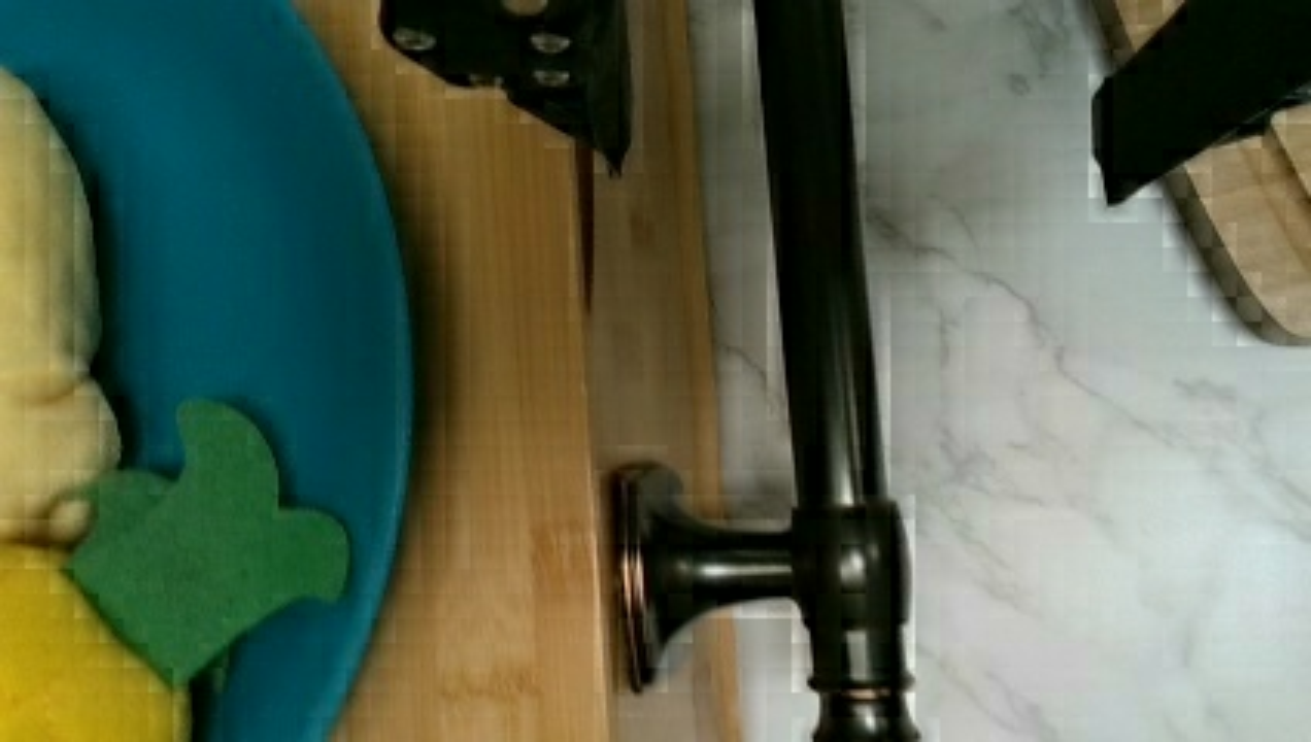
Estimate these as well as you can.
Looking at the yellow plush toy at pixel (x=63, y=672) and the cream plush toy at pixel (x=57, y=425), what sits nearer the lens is the yellow plush toy.
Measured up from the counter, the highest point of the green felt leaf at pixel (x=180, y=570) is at 16.8 cm.
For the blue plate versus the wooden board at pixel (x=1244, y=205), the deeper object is the wooden board.
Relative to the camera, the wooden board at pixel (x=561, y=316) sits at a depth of 19.8 cm.
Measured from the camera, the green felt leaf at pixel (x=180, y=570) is 18.7 cm away.
